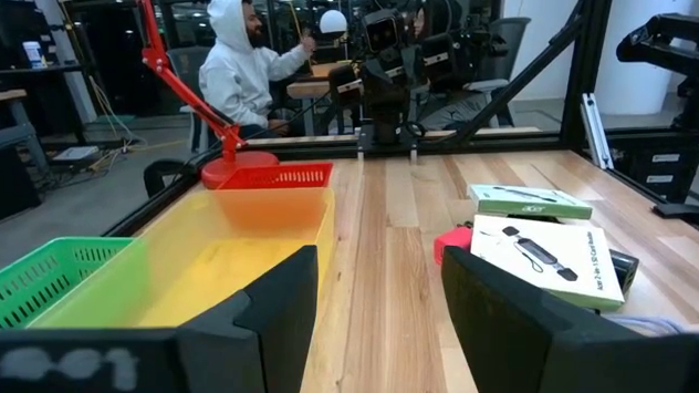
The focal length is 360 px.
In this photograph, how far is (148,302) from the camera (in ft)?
1.175

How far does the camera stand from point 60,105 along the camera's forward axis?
3.818 metres

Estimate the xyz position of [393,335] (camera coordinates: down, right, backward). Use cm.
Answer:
(11.9, 3.7, -30.5)

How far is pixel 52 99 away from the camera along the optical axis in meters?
3.750

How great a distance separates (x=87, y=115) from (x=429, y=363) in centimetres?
534.5

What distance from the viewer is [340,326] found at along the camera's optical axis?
0.320m

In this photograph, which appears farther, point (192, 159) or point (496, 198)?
point (192, 159)

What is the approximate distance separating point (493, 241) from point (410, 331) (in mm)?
118

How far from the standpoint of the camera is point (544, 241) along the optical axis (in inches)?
13.18

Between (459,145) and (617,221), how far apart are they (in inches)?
13.35

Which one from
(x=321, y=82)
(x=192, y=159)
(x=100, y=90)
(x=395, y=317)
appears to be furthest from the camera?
(x=100, y=90)

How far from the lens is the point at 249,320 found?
6.2 centimetres

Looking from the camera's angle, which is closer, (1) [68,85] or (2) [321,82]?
(2) [321,82]

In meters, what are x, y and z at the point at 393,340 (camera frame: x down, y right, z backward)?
(0.122, 0.037, -0.301)

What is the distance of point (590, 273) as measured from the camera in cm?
30.0

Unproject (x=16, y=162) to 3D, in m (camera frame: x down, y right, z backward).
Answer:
(-0.271, -2.642, -2.824)

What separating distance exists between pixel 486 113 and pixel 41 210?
341.0 centimetres

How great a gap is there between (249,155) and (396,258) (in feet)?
1.434

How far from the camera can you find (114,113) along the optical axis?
176.75 inches

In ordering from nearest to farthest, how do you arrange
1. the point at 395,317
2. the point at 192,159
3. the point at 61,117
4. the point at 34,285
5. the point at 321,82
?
the point at 395,317
the point at 34,285
the point at 192,159
the point at 321,82
the point at 61,117

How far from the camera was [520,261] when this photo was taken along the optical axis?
32.1 centimetres

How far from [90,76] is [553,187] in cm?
506.5

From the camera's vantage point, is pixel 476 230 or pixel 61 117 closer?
pixel 476 230
